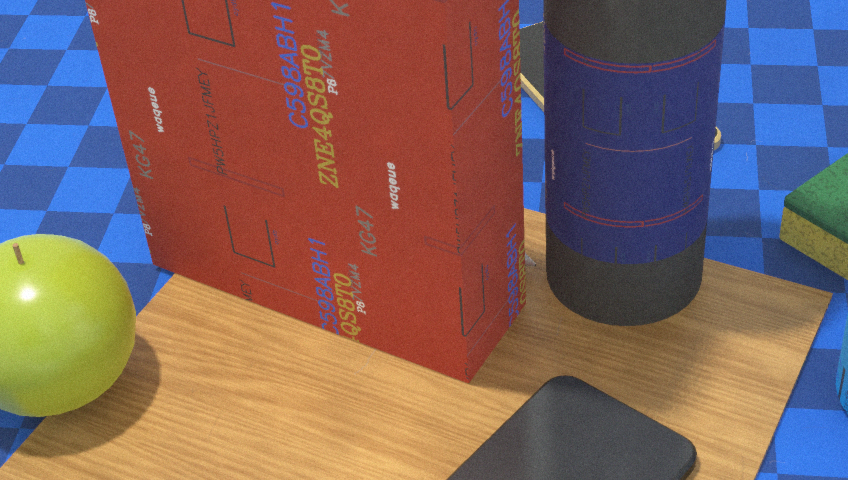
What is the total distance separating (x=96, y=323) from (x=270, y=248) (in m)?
0.09

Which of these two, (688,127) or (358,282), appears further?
(358,282)

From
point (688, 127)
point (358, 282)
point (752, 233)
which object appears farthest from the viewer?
point (752, 233)

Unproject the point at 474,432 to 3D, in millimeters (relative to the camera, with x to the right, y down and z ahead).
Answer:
(22, 85, 638)

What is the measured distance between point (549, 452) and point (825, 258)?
0.18m

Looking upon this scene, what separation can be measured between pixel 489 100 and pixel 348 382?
15.9 centimetres

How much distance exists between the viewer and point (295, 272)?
2.213ft

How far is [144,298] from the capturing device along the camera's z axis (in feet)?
2.37

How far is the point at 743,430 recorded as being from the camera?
62.9 cm

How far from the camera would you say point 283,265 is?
67.6 centimetres

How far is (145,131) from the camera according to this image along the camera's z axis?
0.67 m

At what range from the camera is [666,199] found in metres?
0.63

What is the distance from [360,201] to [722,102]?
0.28 m

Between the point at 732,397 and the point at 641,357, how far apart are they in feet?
0.15

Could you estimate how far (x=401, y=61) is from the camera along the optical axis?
1.815ft

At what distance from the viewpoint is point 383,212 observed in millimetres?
615

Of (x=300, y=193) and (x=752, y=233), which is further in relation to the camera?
(x=752, y=233)

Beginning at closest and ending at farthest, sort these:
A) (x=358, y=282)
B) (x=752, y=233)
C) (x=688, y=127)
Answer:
(x=688, y=127) < (x=358, y=282) < (x=752, y=233)

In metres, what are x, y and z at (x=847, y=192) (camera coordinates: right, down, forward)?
(0.206, -0.023, 0.704)

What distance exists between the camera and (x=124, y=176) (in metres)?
0.80

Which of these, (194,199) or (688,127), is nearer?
(688,127)

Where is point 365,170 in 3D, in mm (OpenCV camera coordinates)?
(-24, -29, 604)

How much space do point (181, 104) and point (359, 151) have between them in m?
0.09
